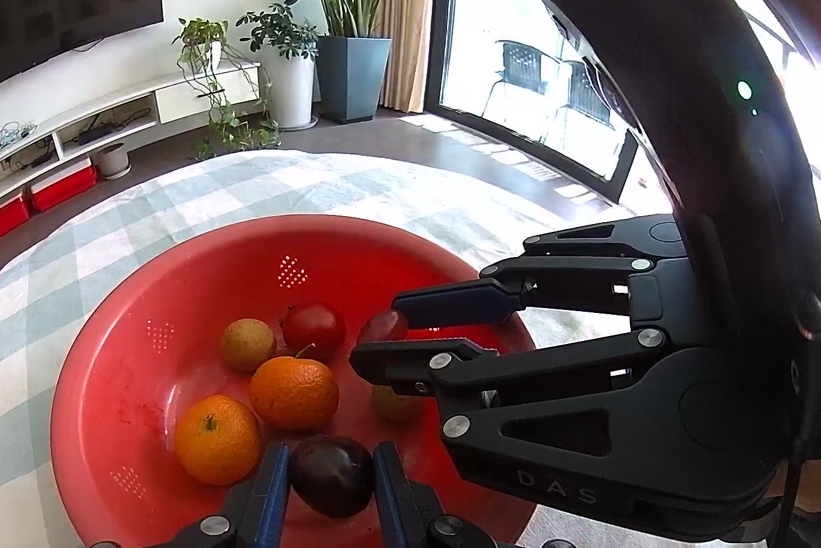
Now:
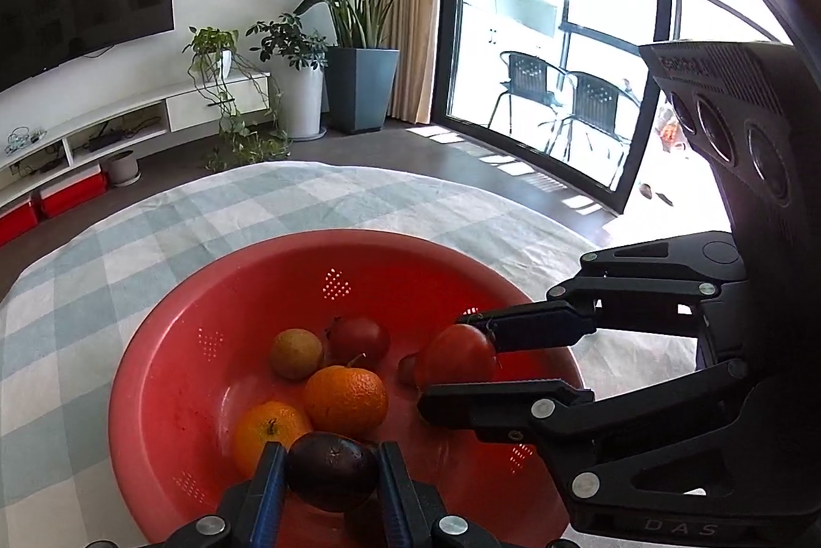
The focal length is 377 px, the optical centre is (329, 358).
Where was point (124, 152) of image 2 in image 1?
[114, 145]
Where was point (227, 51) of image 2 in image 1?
[216, 42]
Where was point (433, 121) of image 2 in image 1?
[426, 110]
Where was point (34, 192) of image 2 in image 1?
[25, 187]
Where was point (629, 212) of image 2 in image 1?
[623, 201]
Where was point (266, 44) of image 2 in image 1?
[256, 35]
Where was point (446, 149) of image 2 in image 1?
[439, 138]
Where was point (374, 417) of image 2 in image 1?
[322, 410]
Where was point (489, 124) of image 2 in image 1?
[483, 113]
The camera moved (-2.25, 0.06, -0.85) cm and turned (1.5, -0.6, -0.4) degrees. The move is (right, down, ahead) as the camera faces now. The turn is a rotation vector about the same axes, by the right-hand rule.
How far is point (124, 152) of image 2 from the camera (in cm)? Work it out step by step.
Match in image 1: (114, 145)
Lens distortion: too large to triangulate
Estimated depth ≈ 149.3 cm
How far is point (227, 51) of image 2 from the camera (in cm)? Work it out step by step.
Match in image 1: (216, 42)
Lens distortion: too large to triangulate
Estimated depth ≈ 125.6 cm
